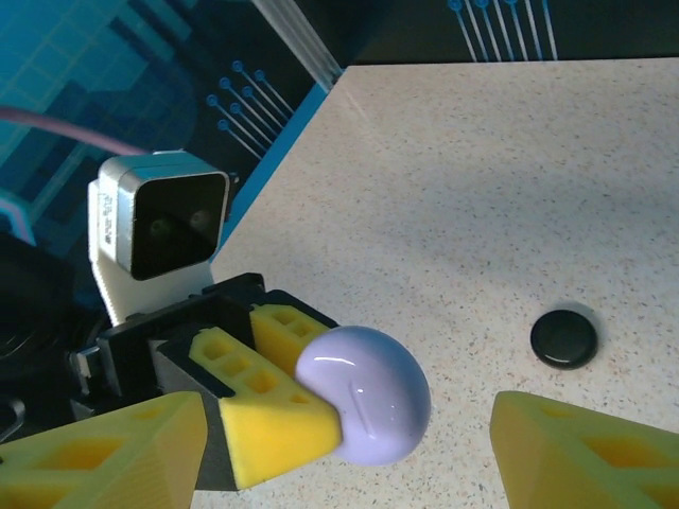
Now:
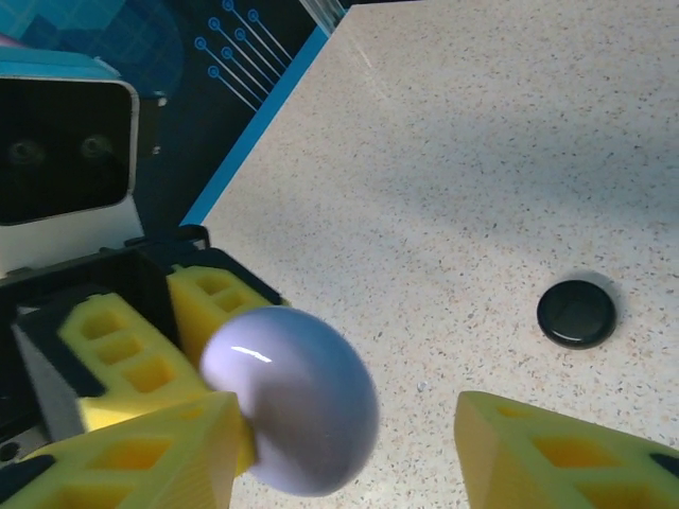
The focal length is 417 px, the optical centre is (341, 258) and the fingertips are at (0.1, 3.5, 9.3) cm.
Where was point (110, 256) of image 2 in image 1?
[201, 300]
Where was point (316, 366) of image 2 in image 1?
[392, 370]
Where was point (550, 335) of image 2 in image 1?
[542, 359]
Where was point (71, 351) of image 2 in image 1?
[204, 368]
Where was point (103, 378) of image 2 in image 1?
[230, 385]
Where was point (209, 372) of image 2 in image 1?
[303, 378]
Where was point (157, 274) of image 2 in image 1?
[240, 312]
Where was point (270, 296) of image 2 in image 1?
[329, 324]
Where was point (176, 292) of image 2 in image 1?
[258, 324]
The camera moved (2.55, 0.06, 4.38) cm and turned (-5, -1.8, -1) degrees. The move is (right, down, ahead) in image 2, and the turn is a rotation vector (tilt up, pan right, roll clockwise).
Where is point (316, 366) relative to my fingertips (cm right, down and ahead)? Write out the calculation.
Match in image 1: (392, 370)
Lens distortion: small
With the camera's turn undone = (392, 370) rotated by (5, 1.8, 1) degrees = (403, 333)
Disparity in x = 403 − 316 = 87 px
Pixels from centre = 403 − 341 = 62 px
Depth = (focal length × move right − pixels from centre × move ahead) / disparity = (417 × 2.55 − 62 × 4.38) / 87 = (1063.35 − 271.56) / 87 = 791.79 / 87 = 9.1 cm
Right of the camera = (x − centre x) × depth / focal length = (316 − 341) × 9.1 / 417 = -0.5 cm
Down from the camera = (y − centre y) × depth / focal length = (366 − 258) × 9.1 / 417 = 2.4 cm
From the fingertips = (right, down, depth) − fingertips = (-0.5, 2.4, 9.1) − (0.1, 3.5, 9.3) = (-0.6, -1.1, -0.2) cm
Is that point where the fingertips would close? maybe
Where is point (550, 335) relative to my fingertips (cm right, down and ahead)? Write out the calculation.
Match in image 1: (542, 359)
Lens distortion: small
With the camera's turn undone = (542, 359) rotated by (5, 1.8, 1) degrees = (553, 326)
Disparity in y = 326 − 335 = -9 px, too small to triangulate
Depth ≈ 28.9 cm
Right of the camera = (x − centre x) × depth / focal length = (550 − 341) × 28.9 / 417 = 14.5 cm
Down from the camera = (y − centre y) × depth / focal length = (335 − 258) × 28.9 / 417 = 5.3 cm
From the fingertips = (right, down, depth) − fingertips = (14.5, 5.3, 28.9) − (0.1, 3.5, 9.3) = (14.4, 1.8, 19.6) cm
Is that point where the fingertips would close? no
